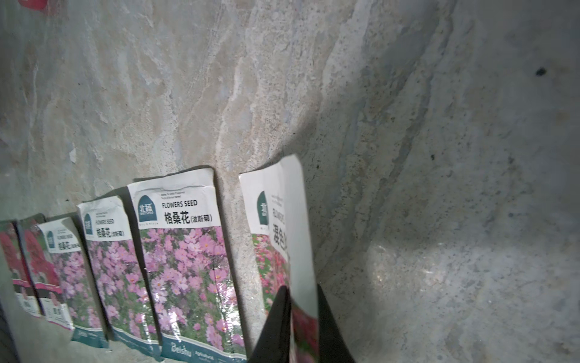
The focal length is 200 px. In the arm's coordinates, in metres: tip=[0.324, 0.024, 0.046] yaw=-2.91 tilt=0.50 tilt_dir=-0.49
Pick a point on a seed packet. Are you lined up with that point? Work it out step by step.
Seed packet: pixel (174, 201)
Going straight down, the gripper lands at: (321, 251)
Offset right in the image ~ -0.137 m
Offset up in the image ~ 0.019 m
Image right, in the arm's axes = (cos(yaw), sin(yaw)) = (cos(-2.91), sin(-2.91)) = (-0.973, -0.230)
Image up, in the arm's axes = (-sin(yaw), cos(yaw)) = (0.230, -0.973)
Move = offset right * image right + offset up * image up = -0.137 * (-0.973, -0.230) + 0.019 * (0.230, -0.973) = (0.138, 0.013) m
Goal = tip + move = (0.324, 0.024) + (0.138, 0.013) = (0.462, 0.037) m
Distance to move = sqrt(0.138**2 + 0.013**2) = 0.139 m
Lined up (within 0.02 m)? 0.139 >= 0.02, so no
